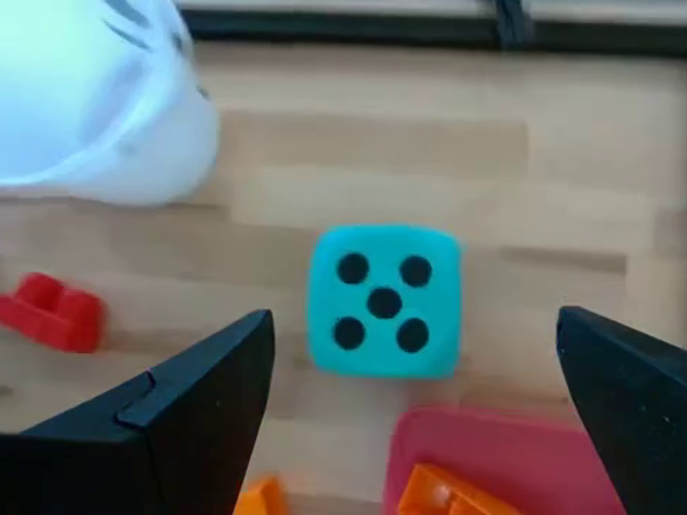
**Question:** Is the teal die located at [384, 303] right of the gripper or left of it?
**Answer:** Left.

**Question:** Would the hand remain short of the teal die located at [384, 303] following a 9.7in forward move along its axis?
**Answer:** No.

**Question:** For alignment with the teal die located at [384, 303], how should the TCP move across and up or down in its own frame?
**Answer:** Left: 0.4in, down: 2.1in.

